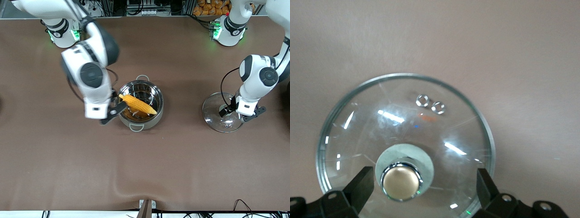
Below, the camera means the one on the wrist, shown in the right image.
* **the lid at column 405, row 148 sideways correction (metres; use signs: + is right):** -0.027
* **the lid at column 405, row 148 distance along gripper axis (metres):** 0.048
